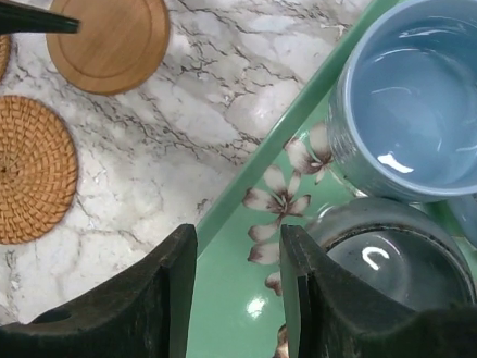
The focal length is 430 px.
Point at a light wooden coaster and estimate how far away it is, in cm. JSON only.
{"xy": [10, 156], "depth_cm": 30.6}
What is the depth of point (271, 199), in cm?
28.3
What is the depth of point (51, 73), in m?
0.309
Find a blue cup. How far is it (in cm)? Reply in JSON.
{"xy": [442, 100], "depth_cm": 26.4}
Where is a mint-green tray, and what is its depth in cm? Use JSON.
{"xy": [237, 319], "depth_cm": 28.5}
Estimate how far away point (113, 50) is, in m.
0.296
